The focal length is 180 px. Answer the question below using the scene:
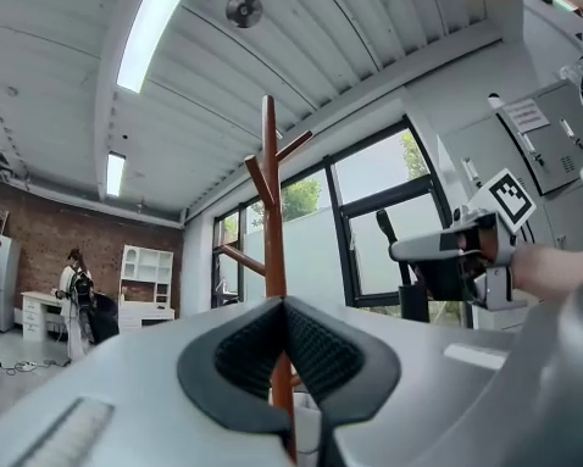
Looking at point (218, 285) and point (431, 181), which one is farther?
point (218, 285)

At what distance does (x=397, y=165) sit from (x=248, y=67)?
5.472 ft

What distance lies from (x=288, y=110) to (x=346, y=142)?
73.8cm

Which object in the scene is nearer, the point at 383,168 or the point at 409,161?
the point at 409,161

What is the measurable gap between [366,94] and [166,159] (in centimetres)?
266.6

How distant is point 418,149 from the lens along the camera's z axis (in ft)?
4.496

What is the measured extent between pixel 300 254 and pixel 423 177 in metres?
1.534

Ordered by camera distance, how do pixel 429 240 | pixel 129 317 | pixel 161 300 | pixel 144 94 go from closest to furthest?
1. pixel 429 240
2. pixel 144 94
3. pixel 129 317
4. pixel 161 300

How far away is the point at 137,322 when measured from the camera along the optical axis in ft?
8.800

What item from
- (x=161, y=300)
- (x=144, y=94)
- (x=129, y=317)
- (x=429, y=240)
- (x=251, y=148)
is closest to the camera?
(x=429, y=240)

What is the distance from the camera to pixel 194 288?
3366 millimetres

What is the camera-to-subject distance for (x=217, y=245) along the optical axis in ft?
11.997

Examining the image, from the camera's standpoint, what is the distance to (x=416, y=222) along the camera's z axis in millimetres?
1424

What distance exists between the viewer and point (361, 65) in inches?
47.98

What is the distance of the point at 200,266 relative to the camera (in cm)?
332.0

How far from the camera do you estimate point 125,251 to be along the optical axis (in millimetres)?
2997

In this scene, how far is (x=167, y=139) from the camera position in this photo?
6.024 feet

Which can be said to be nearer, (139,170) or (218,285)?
(139,170)

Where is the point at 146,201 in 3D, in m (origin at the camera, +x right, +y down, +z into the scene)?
(-3.156, -0.614, 3.343)

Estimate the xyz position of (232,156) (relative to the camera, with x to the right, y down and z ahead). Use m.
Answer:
(-0.837, -1.073, 2.366)

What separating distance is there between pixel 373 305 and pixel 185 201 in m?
3.838

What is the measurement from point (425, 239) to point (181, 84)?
207.0 centimetres

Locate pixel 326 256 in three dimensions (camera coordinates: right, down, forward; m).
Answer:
(0.376, 0.255, 1.987)
